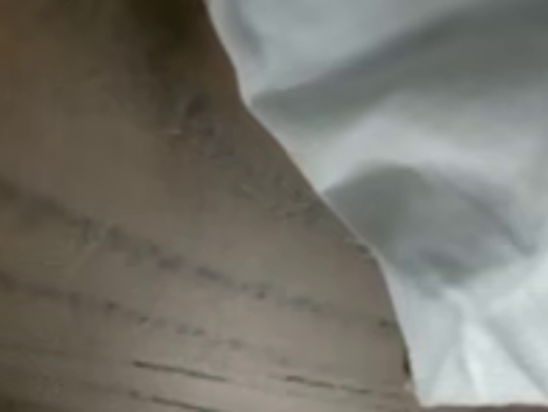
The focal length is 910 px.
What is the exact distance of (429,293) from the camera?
160 millimetres

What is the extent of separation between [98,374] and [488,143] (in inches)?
3.58

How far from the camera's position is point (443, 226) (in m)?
0.16

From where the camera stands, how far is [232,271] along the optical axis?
183 millimetres

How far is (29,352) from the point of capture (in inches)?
7.44

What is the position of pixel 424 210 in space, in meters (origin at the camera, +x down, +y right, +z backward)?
(0.001, 0.028, -0.167)

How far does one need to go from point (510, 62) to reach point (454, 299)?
0.152 feet

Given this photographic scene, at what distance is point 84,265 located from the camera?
0.18 metres

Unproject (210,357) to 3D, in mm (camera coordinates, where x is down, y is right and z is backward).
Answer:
(31, -12, -189)

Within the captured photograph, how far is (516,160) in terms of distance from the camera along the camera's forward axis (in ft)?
0.53

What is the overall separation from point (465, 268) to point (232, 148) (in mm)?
50

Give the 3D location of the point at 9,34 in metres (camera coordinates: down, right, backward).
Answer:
(-0.030, -0.046, -0.170)

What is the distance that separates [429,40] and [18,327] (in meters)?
0.10

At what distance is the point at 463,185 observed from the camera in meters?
0.17

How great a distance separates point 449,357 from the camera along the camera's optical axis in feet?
0.55

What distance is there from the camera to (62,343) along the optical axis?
7.42 inches
